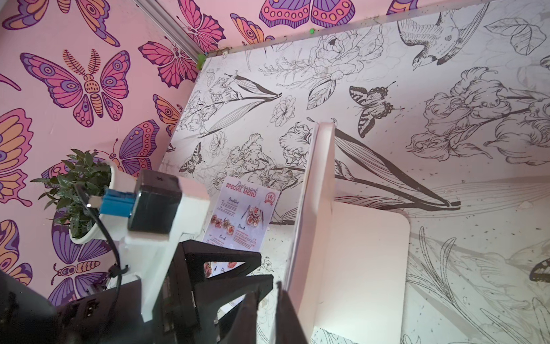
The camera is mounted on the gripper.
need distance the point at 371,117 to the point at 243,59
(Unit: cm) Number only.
38.6
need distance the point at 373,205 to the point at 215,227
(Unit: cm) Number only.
29.4
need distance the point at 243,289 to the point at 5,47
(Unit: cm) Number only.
65.8
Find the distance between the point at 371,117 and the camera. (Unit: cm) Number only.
36.0
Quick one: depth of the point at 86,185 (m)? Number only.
0.416
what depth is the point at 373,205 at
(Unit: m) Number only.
0.314
